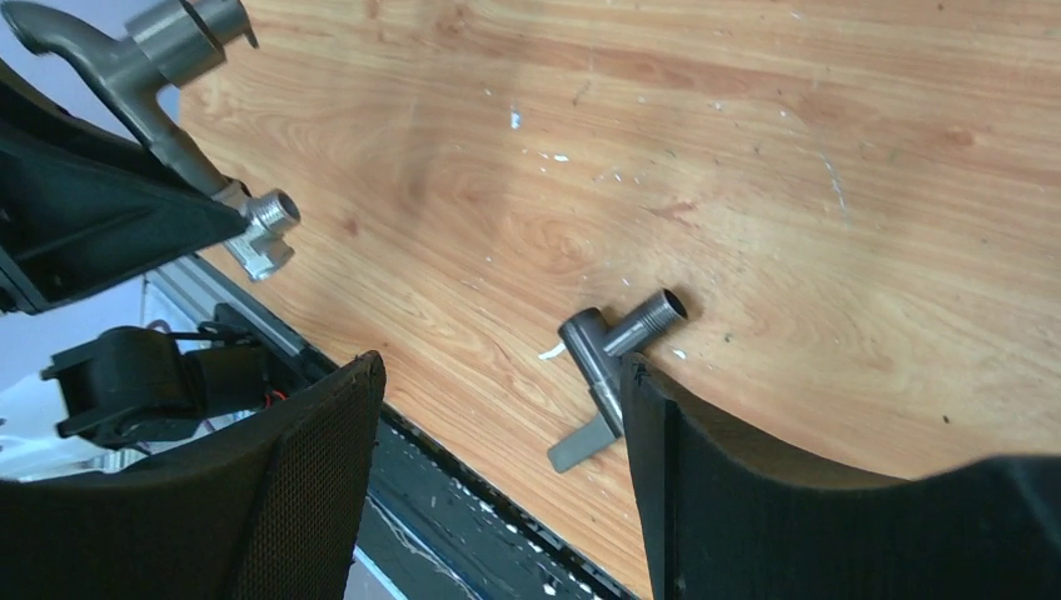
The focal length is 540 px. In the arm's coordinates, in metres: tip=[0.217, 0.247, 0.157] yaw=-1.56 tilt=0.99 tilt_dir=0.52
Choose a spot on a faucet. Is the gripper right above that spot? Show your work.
Faucet: at (170, 49)
Going straight down, the gripper lands at: (691, 325)
Error right in the image ≈ -0.155 m
Error up in the image ≈ 0.118 m
Image right, in the arm's axes = (cos(yaw), sin(yaw)) = (cos(-1.56), sin(-1.56)) = (0.011, -1.000)
Image up, in the arm's axes = (-sin(yaw), cos(yaw)) = (1.000, 0.011)
Move = error right * image right + error up * image up = -0.155 * (0.011, -1.000) + 0.118 * (1.000, 0.011) = (0.116, 0.156) m
Target = tip + move = (0.217, 0.247) + (0.116, 0.156) = (0.333, 0.403) m
Length of the move = sqrt(0.116^2 + 0.156^2) = 0.194 m
Lined up (within 0.02 m)? 0.194 >= 0.02, so no
